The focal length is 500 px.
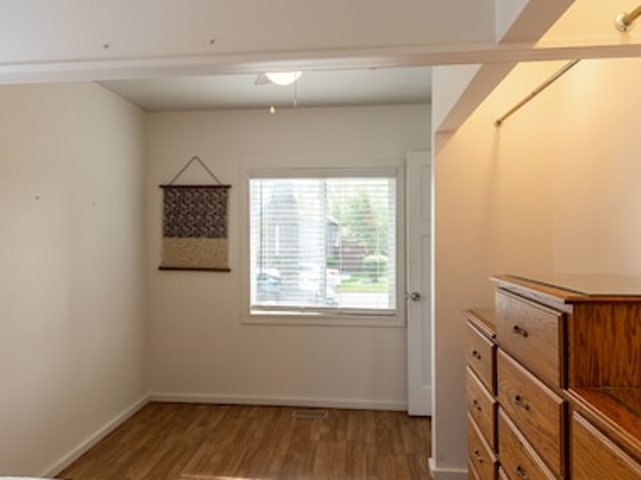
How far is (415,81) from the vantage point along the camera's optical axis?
12.1 ft

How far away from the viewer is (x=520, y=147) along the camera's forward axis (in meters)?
3.03

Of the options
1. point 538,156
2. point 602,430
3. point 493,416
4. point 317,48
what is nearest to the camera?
point 602,430

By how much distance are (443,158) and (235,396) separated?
2.72 metres

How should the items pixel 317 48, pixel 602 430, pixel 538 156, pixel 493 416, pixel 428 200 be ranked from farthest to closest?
1. pixel 428 200
2. pixel 538 156
3. pixel 493 416
4. pixel 317 48
5. pixel 602 430

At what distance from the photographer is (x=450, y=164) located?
10.1ft

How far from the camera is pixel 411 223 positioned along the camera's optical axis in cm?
419

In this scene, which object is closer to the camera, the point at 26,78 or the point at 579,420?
the point at 579,420

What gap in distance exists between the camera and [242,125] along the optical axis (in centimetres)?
436

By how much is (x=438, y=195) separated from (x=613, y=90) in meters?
1.05

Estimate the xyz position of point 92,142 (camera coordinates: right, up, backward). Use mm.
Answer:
(-1640, 696, -3448)

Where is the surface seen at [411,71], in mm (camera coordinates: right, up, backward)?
(605, 1140, -3458)

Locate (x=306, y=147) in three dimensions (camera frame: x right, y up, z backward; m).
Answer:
(-0.13, 0.80, -4.34)

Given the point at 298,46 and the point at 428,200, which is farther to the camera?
the point at 428,200

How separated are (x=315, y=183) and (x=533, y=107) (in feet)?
6.23

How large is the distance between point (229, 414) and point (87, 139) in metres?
2.44

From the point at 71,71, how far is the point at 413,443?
317 cm

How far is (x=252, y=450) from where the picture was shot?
339 cm

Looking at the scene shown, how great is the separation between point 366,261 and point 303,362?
104cm

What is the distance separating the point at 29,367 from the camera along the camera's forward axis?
2732 mm

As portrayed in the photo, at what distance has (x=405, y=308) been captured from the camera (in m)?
4.27

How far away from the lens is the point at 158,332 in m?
4.42

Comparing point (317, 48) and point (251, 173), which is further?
point (251, 173)
